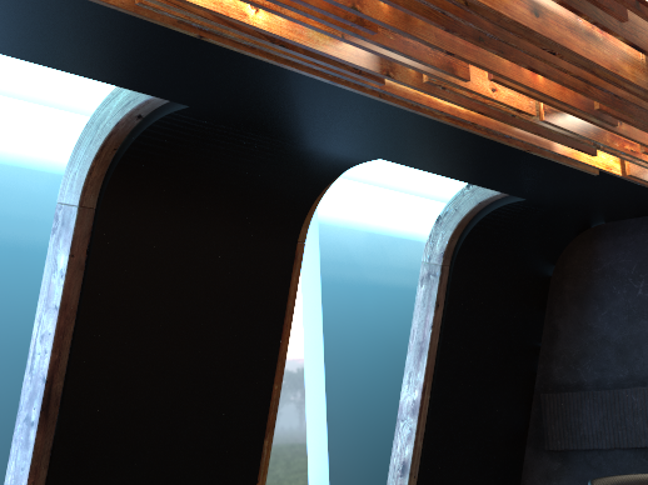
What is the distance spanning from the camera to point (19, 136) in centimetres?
662

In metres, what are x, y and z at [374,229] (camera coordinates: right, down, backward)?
(0.43, -0.12, -9.43)

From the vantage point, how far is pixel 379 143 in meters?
5.96

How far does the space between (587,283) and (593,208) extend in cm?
100

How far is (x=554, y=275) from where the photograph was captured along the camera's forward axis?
30.2ft

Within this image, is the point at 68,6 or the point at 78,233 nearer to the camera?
the point at 68,6

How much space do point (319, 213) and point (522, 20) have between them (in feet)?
16.6

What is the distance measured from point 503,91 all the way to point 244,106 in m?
1.22

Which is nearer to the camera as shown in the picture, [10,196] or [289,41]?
[289,41]

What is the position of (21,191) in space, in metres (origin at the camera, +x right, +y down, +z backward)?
(-1.81, -0.31, -6.58)

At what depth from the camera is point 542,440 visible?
9.14 metres

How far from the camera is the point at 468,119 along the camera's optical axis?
5176 mm

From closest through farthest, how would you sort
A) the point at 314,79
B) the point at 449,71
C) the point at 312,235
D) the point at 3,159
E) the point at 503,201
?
the point at 449,71
the point at 314,79
the point at 3,159
the point at 503,201
the point at 312,235

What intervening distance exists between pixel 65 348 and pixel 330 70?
2.08m

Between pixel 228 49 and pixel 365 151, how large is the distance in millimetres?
1895

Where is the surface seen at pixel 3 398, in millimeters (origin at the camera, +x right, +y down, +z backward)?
(-1817, 873, -6315)

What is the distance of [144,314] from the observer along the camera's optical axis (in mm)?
5784

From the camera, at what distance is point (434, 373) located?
8.03 meters

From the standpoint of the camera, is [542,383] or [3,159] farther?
[542,383]

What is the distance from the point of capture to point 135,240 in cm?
567

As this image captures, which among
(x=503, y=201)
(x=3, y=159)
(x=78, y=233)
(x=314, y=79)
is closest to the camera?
(x=314, y=79)

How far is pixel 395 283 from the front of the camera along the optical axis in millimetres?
9568

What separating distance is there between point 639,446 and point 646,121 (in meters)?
4.05
